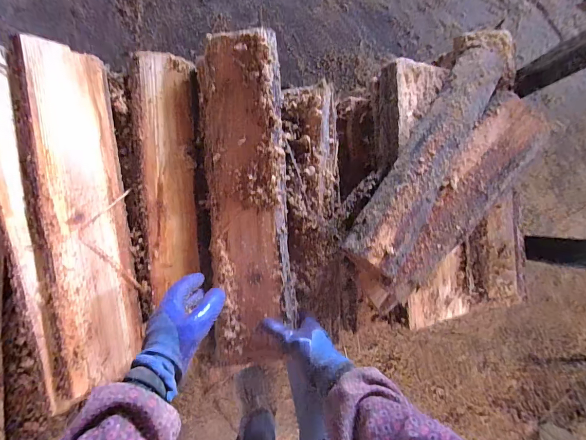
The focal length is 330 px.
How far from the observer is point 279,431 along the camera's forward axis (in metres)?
1.08

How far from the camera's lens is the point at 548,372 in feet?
3.97

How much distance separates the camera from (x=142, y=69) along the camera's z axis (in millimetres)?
526

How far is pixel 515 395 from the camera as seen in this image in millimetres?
1195

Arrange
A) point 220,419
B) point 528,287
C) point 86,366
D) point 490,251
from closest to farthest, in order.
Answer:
point 86,366, point 490,251, point 220,419, point 528,287

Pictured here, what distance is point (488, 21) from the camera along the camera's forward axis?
1.13 meters

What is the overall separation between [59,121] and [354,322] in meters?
0.62

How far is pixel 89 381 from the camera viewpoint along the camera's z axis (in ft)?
1.52

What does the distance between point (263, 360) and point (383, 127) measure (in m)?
0.80

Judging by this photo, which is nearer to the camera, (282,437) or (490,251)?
(490,251)

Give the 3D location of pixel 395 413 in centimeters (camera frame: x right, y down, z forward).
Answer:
(11.6, 21.8, 37.8)

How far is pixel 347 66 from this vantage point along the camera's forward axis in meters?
1.08

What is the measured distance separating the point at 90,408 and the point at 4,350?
26.9 cm

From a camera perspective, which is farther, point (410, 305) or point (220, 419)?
point (220, 419)

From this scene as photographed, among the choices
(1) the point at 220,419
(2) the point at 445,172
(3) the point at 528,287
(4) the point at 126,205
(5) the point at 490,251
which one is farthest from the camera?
(3) the point at 528,287

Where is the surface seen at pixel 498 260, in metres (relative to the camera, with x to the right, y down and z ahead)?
(0.431, 0.086, 0.701)

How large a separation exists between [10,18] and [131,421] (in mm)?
1277

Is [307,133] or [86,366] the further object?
[307,133]

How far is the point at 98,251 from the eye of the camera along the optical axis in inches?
19.23

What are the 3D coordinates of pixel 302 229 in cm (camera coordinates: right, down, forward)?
(1.7, 1.7, 58.4)

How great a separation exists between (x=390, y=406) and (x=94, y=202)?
1.580ft

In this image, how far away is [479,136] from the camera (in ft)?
2.07

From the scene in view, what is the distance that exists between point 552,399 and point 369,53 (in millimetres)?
1394
